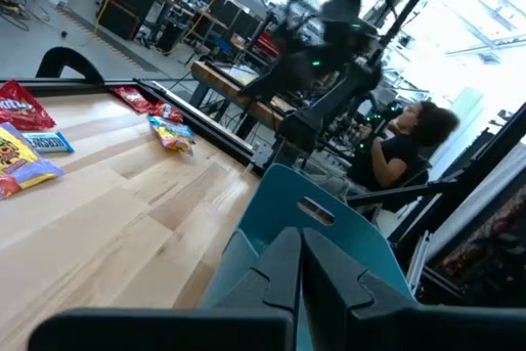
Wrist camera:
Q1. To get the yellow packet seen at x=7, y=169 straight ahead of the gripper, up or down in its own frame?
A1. down

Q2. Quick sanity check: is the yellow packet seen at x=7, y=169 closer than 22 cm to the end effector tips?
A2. no

